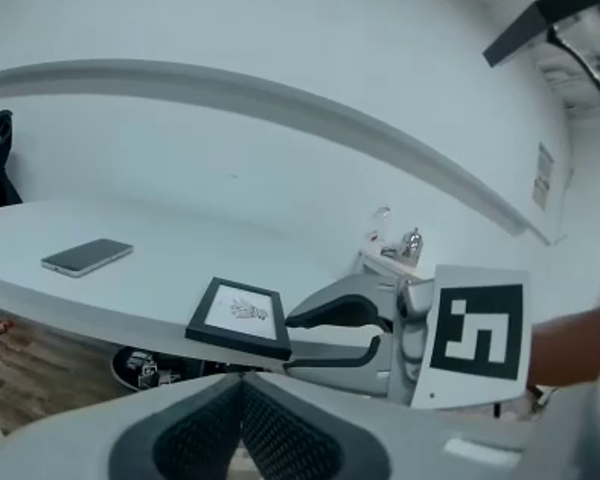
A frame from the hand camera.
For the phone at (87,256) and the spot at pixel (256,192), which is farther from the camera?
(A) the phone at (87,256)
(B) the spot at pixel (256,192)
B
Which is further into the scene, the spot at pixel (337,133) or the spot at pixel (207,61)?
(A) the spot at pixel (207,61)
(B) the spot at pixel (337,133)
B
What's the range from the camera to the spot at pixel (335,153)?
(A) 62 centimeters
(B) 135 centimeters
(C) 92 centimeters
B
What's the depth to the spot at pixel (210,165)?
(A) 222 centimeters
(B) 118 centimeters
B
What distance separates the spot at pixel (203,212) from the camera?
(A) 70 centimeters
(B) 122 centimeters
B
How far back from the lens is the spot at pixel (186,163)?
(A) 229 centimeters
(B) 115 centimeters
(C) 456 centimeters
B
